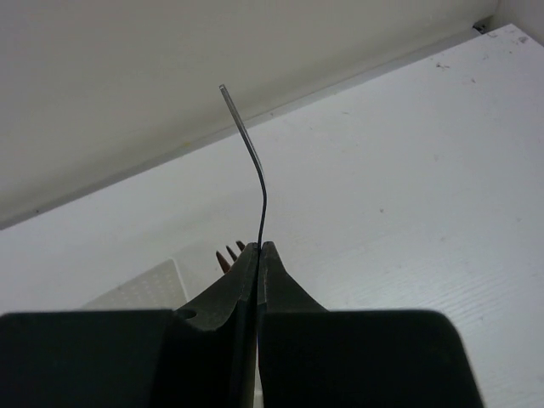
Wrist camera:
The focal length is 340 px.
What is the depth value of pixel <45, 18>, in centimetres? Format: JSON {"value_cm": 28.3}
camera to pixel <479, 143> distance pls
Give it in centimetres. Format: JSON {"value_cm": 34.4}
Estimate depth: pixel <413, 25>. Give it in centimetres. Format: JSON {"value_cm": 41.8}
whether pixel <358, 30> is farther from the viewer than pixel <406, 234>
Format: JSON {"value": true}
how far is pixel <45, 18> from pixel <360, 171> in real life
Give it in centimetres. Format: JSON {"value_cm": 32.1}
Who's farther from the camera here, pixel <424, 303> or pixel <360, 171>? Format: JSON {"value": "pixel <360, 171>"}
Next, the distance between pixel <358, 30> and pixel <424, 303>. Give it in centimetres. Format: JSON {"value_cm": 31.6}
